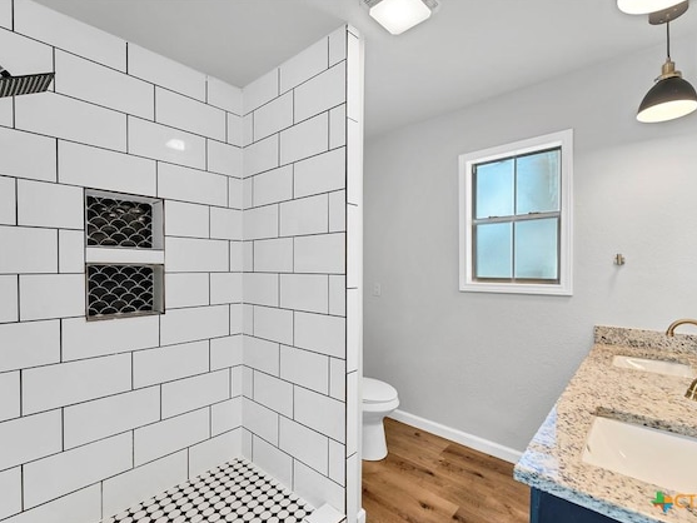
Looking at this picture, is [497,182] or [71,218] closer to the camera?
[71,218]

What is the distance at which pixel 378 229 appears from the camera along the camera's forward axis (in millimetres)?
3001

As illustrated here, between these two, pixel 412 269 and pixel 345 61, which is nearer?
pixel 345 61

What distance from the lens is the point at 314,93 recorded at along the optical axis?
61.8 inches

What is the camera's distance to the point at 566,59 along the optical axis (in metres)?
1.83

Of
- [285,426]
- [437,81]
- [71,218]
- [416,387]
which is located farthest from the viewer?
[416,387]

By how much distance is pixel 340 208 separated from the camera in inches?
57.9

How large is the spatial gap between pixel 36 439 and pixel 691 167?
305 centimetres

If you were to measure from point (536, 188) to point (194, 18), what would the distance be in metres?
2.08

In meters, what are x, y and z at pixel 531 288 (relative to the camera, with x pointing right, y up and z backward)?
(1.14, -0.17, -2.10)

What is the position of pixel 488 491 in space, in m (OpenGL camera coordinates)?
(0.79, -1.29, -1.91)

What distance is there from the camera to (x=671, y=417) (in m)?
0.99

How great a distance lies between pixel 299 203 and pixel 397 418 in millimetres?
2031

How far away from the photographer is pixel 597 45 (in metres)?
1.71

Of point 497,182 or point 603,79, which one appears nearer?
point 603,79

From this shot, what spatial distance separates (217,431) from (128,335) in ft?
2.26

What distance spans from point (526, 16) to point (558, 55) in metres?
0.44

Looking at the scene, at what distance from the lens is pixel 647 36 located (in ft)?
5.35

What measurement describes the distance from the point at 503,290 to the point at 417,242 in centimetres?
76

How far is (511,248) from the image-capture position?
231cm

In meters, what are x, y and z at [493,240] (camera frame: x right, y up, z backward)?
(1.02, 0.14, -2.39)

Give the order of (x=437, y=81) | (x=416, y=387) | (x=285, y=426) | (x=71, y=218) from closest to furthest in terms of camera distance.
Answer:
(x=71, y=218)
(x=285, y=426)
(x=437, y=81)
(x=416, y=387)

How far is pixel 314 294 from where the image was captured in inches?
61.8
